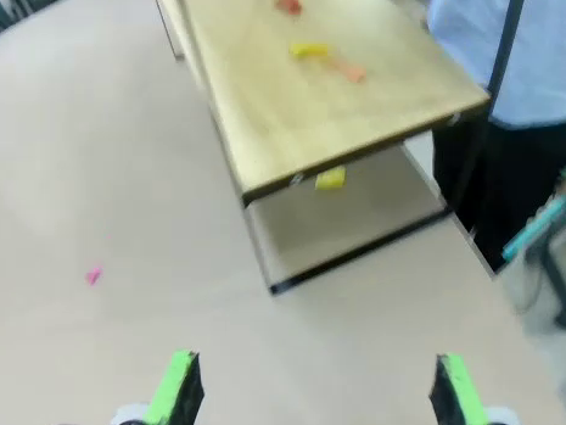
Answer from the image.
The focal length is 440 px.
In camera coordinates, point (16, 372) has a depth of 39.9 centimeters.
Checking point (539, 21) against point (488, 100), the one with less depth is point (488, 100).
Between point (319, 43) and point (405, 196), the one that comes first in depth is point (319, 43).
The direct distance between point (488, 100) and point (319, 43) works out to 14.8 centimeters.
